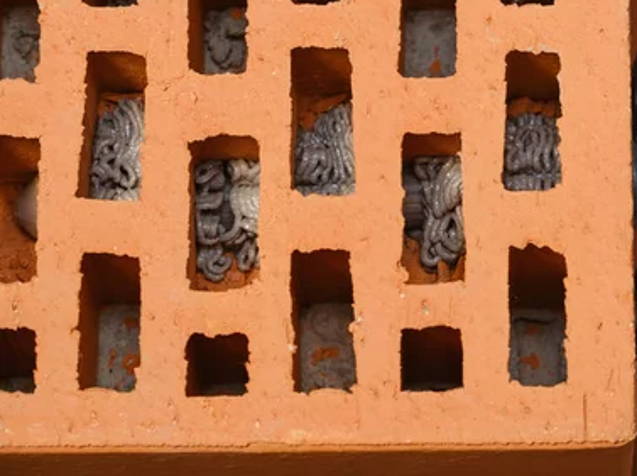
In the real world, how wide is the brick hole at <227, 211> (cm)?
1.4
What depth does the camera see the brick hole at <227, 211> at (cm)?
41.5
